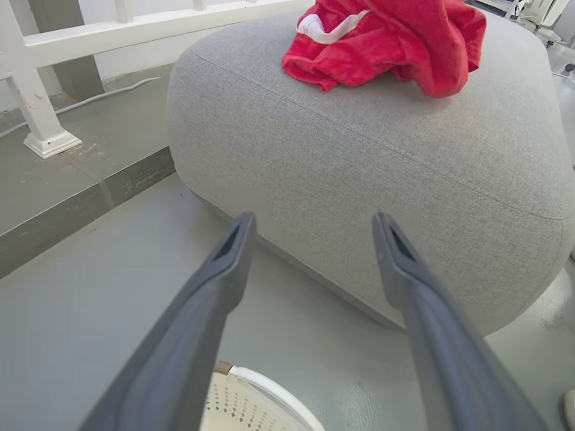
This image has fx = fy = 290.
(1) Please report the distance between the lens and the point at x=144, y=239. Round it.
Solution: Approx. 0.54 m
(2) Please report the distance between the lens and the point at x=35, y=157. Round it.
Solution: Approx. 0.54 m
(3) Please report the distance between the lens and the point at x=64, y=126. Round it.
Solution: Approx. 0.62 m
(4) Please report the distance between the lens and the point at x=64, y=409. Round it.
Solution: Approx. 0.36 m
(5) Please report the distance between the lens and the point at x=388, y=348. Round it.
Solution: Approx. 0.48 m
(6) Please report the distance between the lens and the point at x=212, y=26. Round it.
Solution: Approx. 0.71 m
